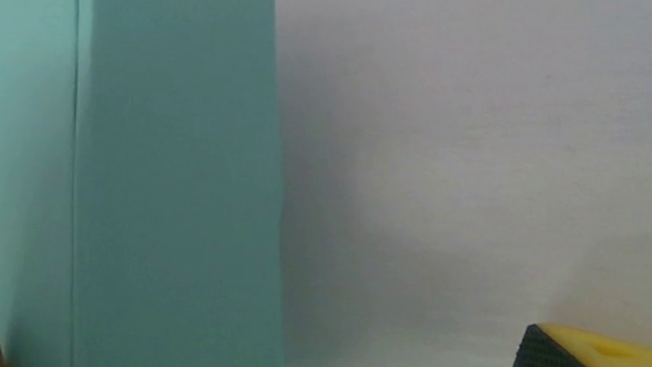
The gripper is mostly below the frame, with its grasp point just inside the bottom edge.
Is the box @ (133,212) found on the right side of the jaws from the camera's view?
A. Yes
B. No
B
